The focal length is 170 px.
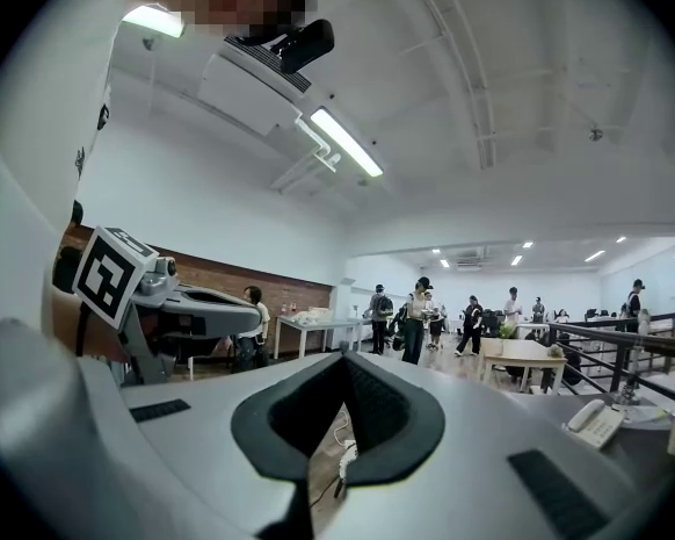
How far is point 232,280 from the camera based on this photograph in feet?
7.978

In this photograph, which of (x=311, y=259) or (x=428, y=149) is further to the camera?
(x=311, y=259)

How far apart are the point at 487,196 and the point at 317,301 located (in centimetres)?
370.0

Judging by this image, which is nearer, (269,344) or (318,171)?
(318,171)

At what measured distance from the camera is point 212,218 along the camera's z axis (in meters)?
2.092

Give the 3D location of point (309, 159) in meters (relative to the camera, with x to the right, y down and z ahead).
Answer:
(-0.372, -1.404, 1.979)

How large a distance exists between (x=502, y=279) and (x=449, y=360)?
3701mm

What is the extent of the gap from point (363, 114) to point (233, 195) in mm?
2168

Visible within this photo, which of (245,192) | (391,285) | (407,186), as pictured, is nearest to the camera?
(245,192)

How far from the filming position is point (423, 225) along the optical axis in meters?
2.811

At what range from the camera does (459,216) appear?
2390mm

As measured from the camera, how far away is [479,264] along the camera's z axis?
4.839 metres

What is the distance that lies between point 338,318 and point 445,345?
12.296 feet

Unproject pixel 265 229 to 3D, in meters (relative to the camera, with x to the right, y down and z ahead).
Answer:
(-1.185, -0.657, 2.684)

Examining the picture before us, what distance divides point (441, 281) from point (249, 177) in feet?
21.947

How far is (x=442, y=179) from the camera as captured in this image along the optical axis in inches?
103.03

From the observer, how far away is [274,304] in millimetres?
2954

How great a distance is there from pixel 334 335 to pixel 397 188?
10.963 feet

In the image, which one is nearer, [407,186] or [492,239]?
[492,239]

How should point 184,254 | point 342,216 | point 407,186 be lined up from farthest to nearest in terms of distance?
1. point 342,216
2. point 407,186
3. point 184,254

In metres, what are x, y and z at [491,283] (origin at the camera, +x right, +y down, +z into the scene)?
(5.279, 0.516, 4.766)

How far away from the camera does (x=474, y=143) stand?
175.7 centimetres

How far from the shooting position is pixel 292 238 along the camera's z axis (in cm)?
306.7
